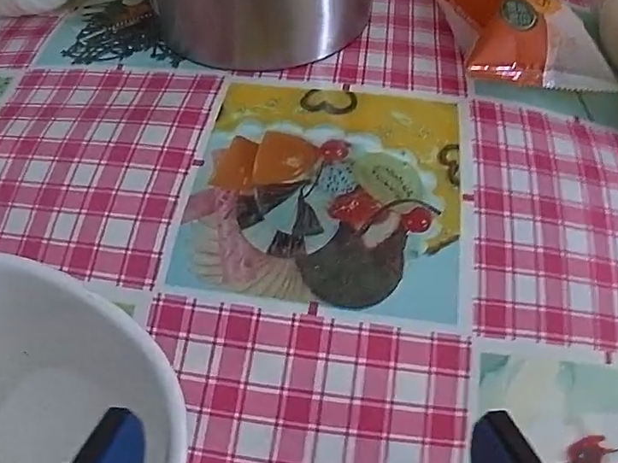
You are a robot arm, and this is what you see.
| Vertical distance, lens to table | 0.185 metres |
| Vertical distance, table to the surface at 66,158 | 0.000 metres |
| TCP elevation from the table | 0.052 metres |
